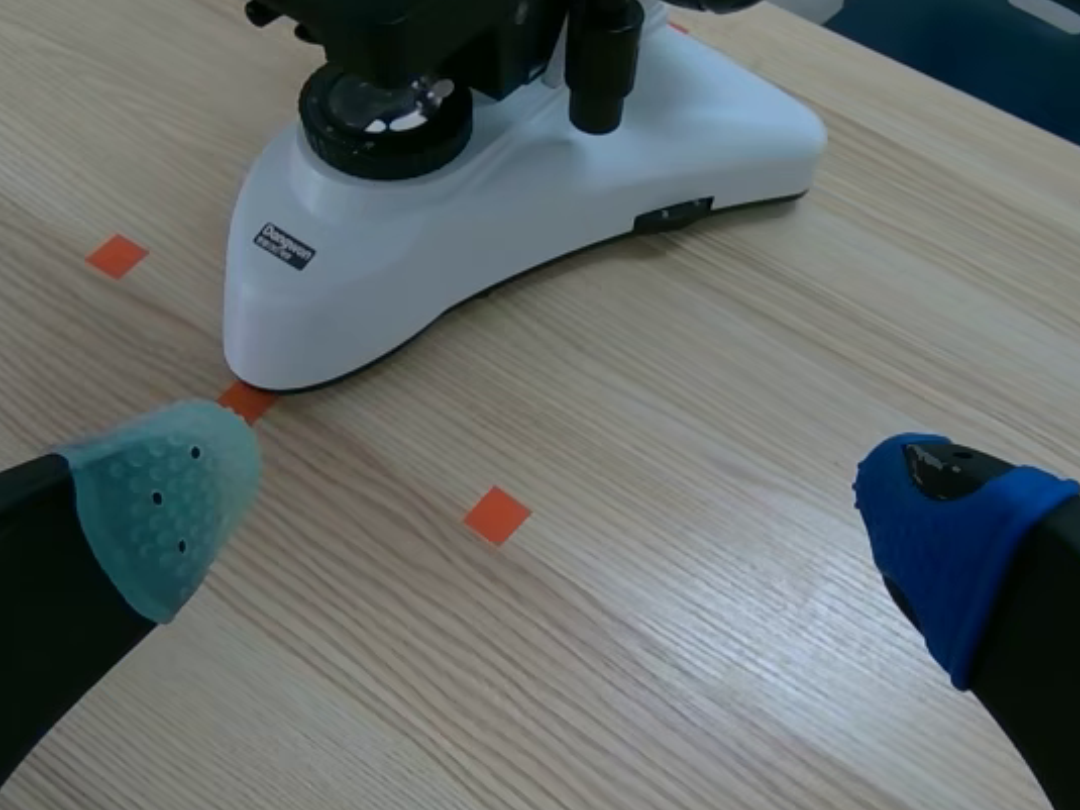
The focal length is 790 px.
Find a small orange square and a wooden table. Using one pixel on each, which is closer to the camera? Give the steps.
Small orange square: pixel (495, 516), depth ~ 31.3 cm
Wooden table: pixel (764, 770), depth ~ 27.7 cm
Depths: 27.7 < 31.3
Closer to the camera: wooden table
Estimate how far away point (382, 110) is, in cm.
28.8
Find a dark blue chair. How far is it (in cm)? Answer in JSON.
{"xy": [1006, 43], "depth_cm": 103.8}
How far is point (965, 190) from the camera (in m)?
0.437
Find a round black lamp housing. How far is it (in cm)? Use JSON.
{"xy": [384, 114], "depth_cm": 28.8}
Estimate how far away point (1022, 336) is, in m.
0.388
